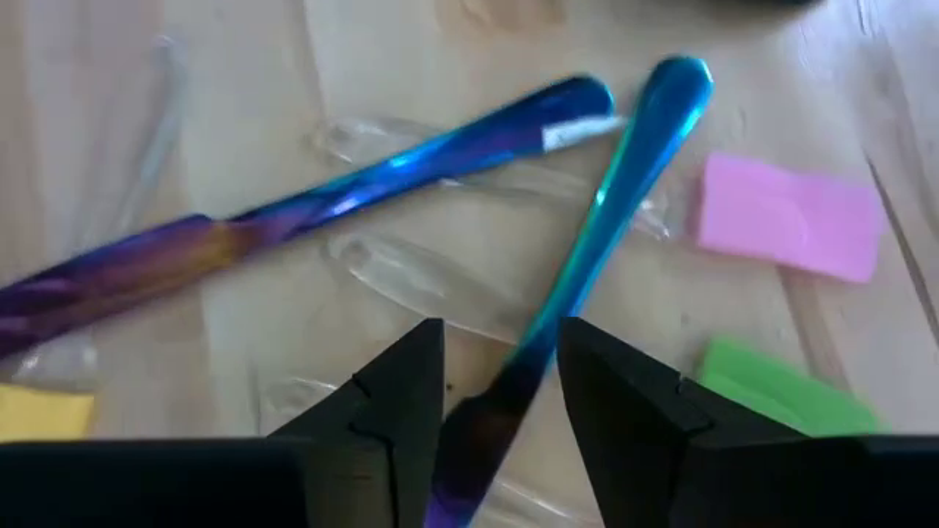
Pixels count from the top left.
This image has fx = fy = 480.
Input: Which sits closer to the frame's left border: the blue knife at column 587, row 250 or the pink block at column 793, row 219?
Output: the blue knife
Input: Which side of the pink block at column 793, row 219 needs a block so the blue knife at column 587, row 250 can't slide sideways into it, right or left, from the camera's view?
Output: left
